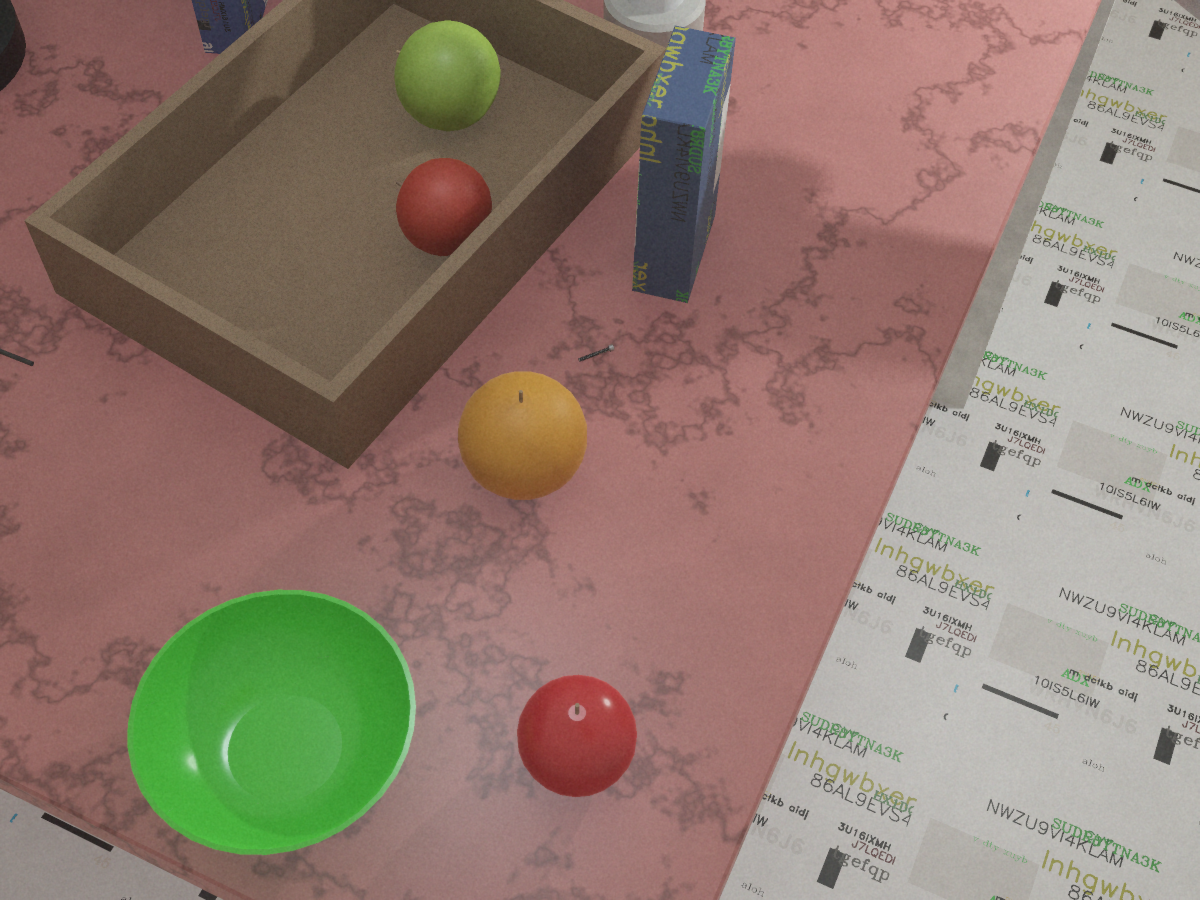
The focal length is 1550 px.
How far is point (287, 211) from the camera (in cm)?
112.0
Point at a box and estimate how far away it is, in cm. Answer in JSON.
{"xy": [681, 161], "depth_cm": 97.0}
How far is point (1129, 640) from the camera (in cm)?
165.2
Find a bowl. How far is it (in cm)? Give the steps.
Pixel: (271, 722)
Edge pixels: (128, 722), (414, 722)
Apparent span = 414 - 128 = 286 px
Physical span ≈ 15.7 cm
Distance from the camera = focal length · physical span / apparent span = 1550 · 15.7 / 286 = 85.1 cm
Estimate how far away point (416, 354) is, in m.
1.007
